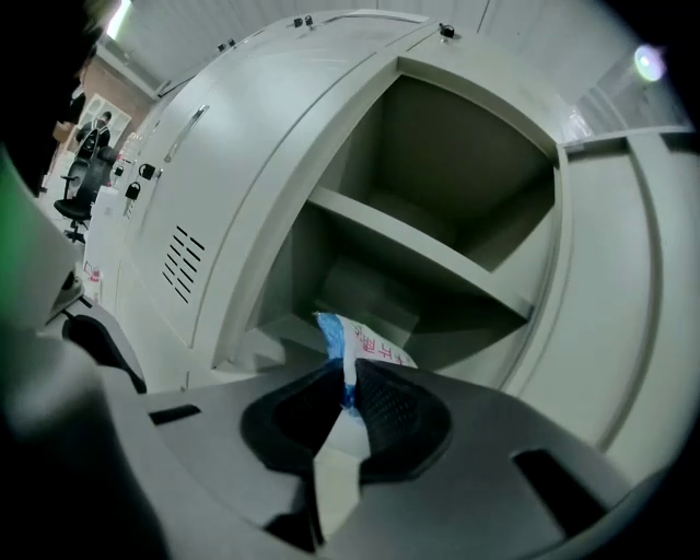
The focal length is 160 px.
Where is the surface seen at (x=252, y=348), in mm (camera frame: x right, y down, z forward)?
(-124, 90, 182)

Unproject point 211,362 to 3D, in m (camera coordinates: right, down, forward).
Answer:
(-0.129, 0.079, 0.116)

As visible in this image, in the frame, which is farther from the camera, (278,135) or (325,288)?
(325,288)

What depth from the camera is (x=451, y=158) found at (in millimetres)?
248

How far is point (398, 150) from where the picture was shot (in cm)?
31.3

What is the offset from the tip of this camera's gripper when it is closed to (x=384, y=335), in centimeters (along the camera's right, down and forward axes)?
(11.6, 13.1, 39.7)

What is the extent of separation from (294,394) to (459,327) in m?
0.323

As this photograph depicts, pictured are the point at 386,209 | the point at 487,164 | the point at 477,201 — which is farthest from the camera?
the point at 386,209

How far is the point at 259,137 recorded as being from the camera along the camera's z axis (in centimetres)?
11.7

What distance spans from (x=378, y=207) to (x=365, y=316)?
35.8 cm

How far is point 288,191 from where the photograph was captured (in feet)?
0.390

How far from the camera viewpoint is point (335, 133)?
123 millimetres

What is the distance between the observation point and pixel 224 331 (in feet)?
0.396

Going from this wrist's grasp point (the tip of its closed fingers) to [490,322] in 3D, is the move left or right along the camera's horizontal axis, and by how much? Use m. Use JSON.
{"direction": "right", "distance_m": 0.224}

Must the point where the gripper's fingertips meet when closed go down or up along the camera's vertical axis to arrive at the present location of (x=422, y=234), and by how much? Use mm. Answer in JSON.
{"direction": "up", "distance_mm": 96}

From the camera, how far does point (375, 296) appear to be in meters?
0.510

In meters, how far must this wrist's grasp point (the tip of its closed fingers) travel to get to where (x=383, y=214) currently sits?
0.134

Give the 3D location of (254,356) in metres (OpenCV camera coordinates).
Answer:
(-0.116, 0.095, 0.172)

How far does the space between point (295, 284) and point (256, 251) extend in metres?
0.201

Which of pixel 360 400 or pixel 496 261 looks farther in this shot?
pixel 496 261

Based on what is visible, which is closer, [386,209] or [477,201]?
[477,201]

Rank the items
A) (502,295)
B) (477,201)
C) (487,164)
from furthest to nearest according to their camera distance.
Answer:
(477,201)
(487,164)
(502,295)

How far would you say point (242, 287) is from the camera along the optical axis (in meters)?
0.122

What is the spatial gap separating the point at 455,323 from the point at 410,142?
381mm

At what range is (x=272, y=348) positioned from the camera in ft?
0.680

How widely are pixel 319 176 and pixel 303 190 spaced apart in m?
0.023

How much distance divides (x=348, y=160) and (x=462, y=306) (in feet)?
1.158
